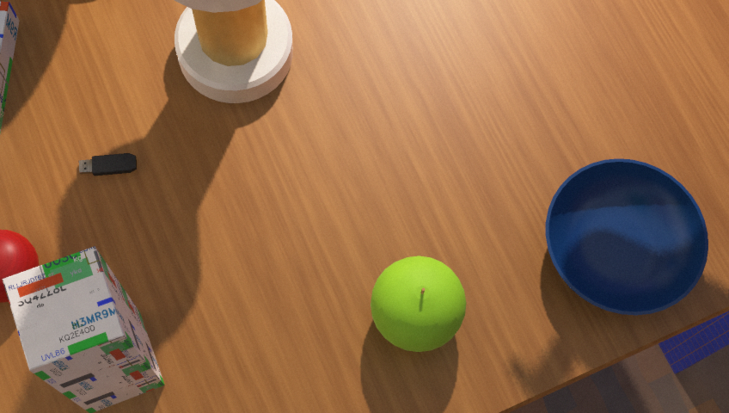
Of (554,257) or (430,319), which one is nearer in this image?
(430,319)

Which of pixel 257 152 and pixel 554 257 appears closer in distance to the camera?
pixel 554 257

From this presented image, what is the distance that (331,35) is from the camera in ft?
3.317

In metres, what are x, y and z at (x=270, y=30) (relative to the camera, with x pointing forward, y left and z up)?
(0.971, 0.087, 0.163)

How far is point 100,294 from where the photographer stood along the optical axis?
715mm

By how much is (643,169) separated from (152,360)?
1.514ft

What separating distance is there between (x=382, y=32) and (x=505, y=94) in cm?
13.3

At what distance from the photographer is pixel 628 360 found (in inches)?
67.45

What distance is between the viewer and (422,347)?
866 mm

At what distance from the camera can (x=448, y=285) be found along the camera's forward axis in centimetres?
86.2

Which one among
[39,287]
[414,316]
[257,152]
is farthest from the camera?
[257,152]

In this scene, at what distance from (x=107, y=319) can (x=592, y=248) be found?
44.9 cm

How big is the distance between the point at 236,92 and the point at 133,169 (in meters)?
0.117

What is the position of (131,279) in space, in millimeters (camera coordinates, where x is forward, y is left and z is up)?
(923, 205, -64)

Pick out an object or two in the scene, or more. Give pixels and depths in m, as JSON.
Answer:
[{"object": "bowl", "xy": [627, 237], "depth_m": 0.951}]

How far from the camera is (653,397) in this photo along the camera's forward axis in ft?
5.560

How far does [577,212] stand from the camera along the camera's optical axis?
95.2 cm

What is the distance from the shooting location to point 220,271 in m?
0.929
